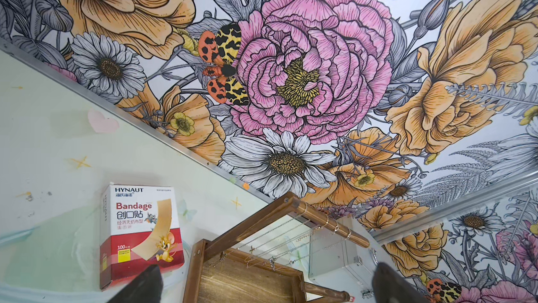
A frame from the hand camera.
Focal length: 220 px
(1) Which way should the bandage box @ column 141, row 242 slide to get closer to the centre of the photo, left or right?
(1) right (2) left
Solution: (1) right
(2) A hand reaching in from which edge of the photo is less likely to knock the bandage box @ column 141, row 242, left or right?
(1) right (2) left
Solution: (1) right
